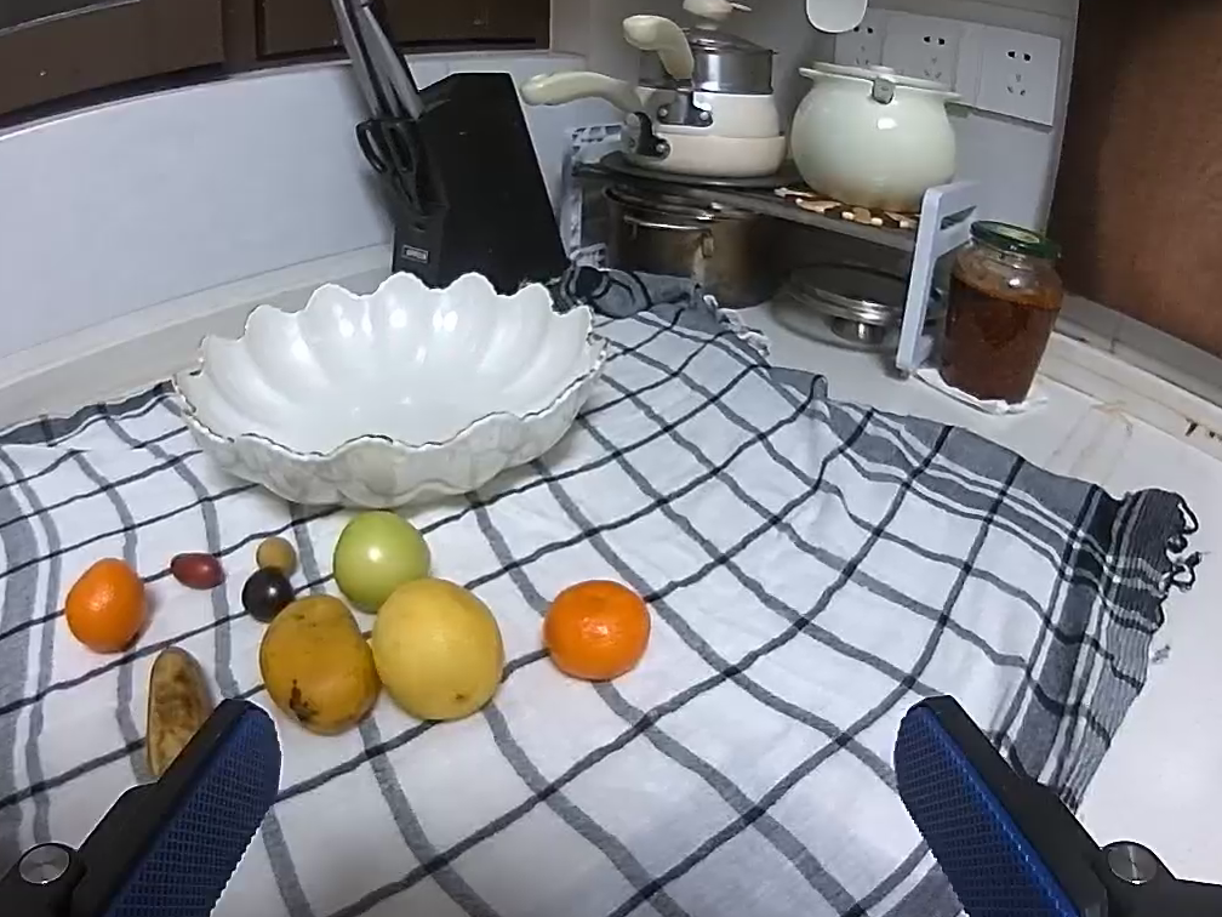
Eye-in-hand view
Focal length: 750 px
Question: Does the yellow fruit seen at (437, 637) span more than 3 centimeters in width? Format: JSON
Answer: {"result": true}

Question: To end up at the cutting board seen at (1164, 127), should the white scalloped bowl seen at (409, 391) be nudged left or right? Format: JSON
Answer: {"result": "right"}

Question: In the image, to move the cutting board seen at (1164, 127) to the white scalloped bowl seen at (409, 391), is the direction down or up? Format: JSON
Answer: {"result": "down"}

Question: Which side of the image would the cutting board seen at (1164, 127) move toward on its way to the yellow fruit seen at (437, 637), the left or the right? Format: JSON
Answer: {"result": "left"}

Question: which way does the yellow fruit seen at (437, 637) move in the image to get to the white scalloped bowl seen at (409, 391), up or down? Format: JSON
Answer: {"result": "up"}

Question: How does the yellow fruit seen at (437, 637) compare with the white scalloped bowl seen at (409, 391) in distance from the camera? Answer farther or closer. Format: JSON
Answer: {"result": "closer"}

